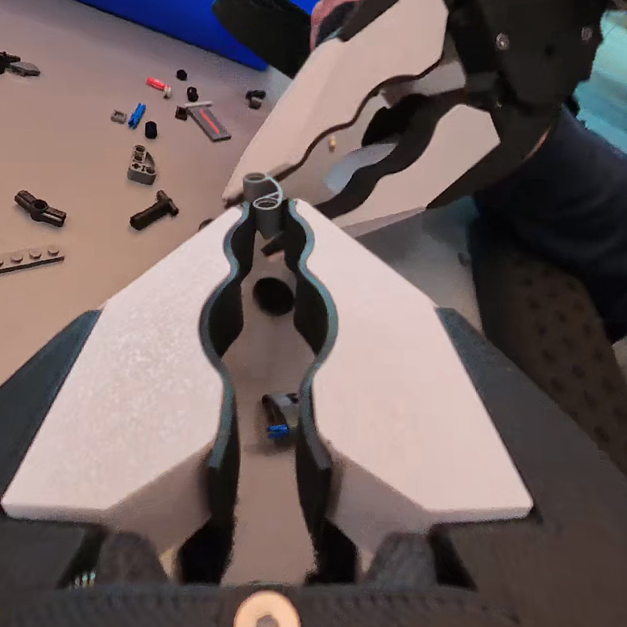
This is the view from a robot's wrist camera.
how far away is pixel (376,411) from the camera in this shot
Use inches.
3.1 in.

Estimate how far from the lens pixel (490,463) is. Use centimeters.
7.3 cm.

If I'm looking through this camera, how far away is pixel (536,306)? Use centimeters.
36.3 cm.

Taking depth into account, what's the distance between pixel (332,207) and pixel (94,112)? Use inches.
7.8 in.

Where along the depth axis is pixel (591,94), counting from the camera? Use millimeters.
3550 mm.

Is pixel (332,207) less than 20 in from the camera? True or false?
True.

